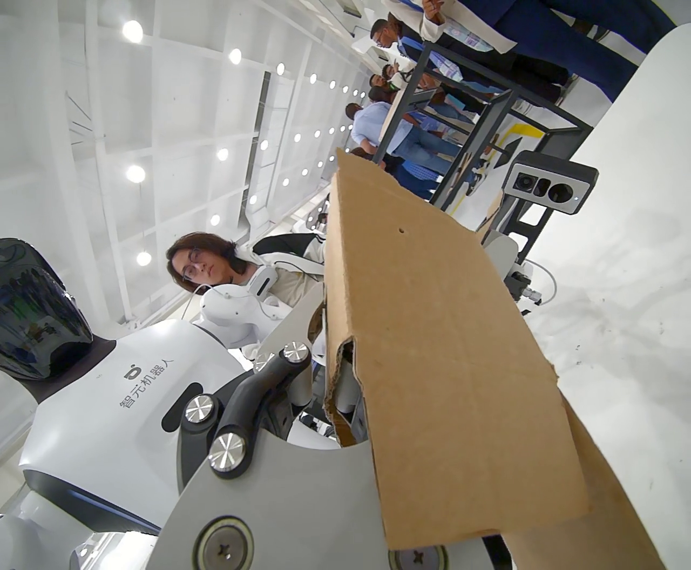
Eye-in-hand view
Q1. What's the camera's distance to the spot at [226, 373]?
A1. 40.0 centimetres.

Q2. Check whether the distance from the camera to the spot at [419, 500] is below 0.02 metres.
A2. No.

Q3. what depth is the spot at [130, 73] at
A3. 255.9 centimetres.

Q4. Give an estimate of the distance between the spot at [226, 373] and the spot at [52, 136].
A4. 330.1 centimetres.

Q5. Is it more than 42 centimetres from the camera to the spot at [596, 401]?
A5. No.

